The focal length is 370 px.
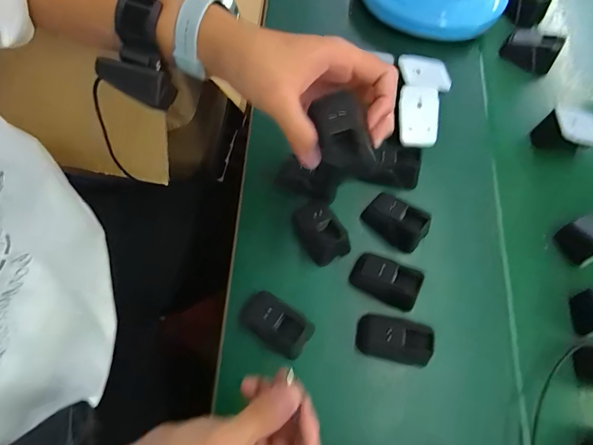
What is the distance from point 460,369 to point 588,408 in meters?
0.13

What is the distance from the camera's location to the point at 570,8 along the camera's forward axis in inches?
31.29

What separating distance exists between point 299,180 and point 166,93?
0.17m

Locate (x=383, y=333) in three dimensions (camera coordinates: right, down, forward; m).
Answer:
(0.084, 0.108, 0.367)

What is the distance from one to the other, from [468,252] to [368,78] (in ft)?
0.94

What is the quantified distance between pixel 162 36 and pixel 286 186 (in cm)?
20.2

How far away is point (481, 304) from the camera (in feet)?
1.47

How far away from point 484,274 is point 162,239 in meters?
0.43

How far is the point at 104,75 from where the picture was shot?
32.1 centimetres

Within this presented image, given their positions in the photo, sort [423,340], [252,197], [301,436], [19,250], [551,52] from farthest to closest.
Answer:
[551,52] → [252,197] → [423,340] → [19,250] → [301,436]

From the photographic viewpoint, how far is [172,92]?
0.33m

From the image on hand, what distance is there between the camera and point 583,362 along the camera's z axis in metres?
0.40

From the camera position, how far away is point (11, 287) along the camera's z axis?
0.28 m

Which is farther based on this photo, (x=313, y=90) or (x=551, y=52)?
(x=551, y=52)

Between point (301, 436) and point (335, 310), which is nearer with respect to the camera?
point (301, 436)

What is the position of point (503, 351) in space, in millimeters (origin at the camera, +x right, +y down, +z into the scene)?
(221, 139, 416)

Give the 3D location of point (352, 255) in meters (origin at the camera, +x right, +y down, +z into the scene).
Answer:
(0.061, 0.037, 0.421)

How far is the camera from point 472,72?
52.3cm

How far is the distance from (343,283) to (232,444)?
0.22 m

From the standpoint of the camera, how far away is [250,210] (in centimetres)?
44.2

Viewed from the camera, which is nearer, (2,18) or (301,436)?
(301,436)

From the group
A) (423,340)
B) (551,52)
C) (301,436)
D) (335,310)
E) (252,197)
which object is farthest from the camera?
(551,52)

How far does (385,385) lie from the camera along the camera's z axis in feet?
1.22
